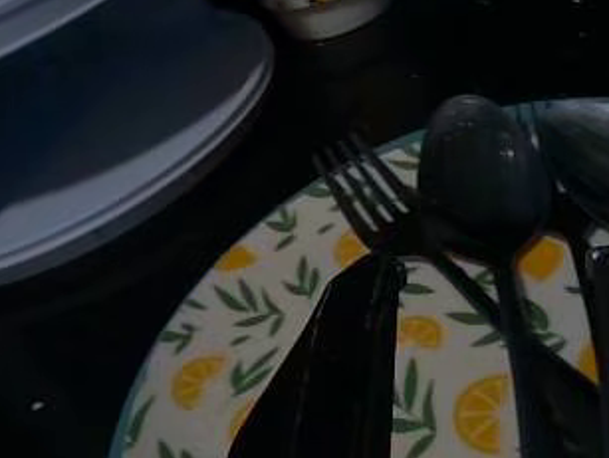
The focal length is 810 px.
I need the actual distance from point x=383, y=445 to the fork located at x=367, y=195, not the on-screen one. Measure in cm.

About 20.3 centimetres, straight-line.

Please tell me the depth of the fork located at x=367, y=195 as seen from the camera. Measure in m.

The camera is 0.280 metres from the fork located at x=367, y=195.

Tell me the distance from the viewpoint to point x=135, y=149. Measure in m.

The camera is 0.378 metres from point x=135, y=149.

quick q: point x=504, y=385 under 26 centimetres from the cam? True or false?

True

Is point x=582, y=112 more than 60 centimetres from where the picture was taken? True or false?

False

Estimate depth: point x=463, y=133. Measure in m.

Estimated at 0.249 metres.

